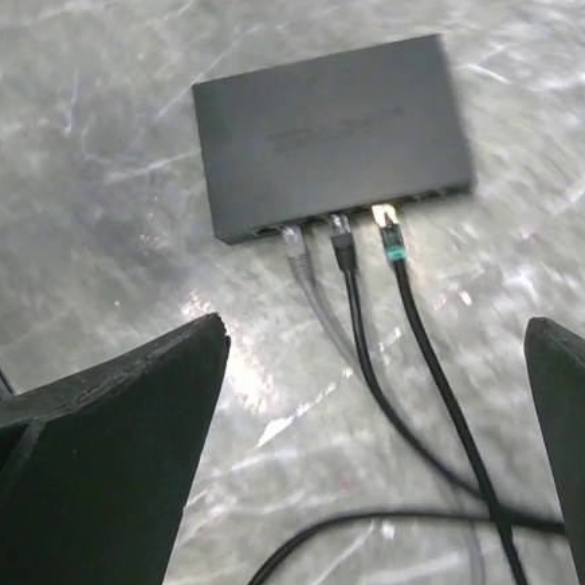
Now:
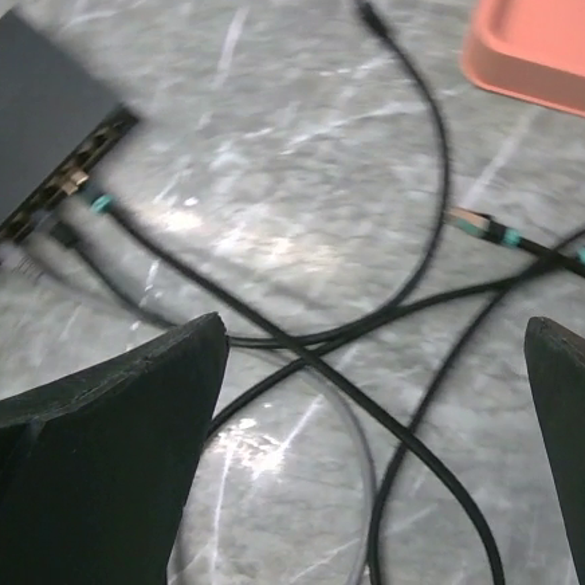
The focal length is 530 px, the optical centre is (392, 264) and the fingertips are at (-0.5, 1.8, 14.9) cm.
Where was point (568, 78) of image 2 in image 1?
out of view
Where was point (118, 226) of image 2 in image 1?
[394, 277]
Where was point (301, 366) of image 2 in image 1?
[467, 518]
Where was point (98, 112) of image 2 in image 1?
[451, 175]
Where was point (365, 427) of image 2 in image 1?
out of view
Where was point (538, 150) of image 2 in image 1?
out of view
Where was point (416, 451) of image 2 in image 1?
out of view
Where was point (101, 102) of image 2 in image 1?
[456, 167]
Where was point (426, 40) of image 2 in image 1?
out of view
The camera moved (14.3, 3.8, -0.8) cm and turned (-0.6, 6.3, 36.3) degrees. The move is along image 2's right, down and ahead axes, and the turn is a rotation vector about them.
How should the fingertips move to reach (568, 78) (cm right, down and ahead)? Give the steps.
In image 1: out of view, so can't triangulate
Depth by eye ≈ 31.0 cm
Right of the camera ≈ 10.4 cm
Down from the camera ≈ -11.0 cm
Offset = (right, down, depth) − fingertips = (10.4, -11.0, 31.0) − (-0.5, 1.8, 14.9) = (10.9, -12.8, 16.1) cm
Between the fingers? no
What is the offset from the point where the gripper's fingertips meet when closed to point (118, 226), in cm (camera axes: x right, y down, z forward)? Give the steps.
In image 1: (394, 277)
Lens distortion: small
Corrected for the turn = (394, 277) rotated by (0.6, -6.3, -36.3) degrees = (345, 286)
Disparity in x = 345 − 118 = 227 px
Pixels from centre = 345 − 392 = -47 px
Depth = (focal length × move right − pixels from centre × move ahead) / disparity = (530 × 14.3 − (-47) × (-0.8)) / 227 = (7579 − 37.6) / 227 = 7541.4 / 227 = 33.2 cm
Right of the camera = (x − centre x) × depth / focal length = (118 − 392) × 33.2 / 530 = -17.2 cm
Down from the camera = (y − centre y) × depth / focal length = (226 − 264) × 33.2 / 530 = -2.4 cm
Offset = (right, down, depth) − fingertips = (-17.2, -2.4, 33.2) − (-0.5, 1.8, 14.9) = (-16.7, -4.2, 18.3) cm
Between the fingers? no
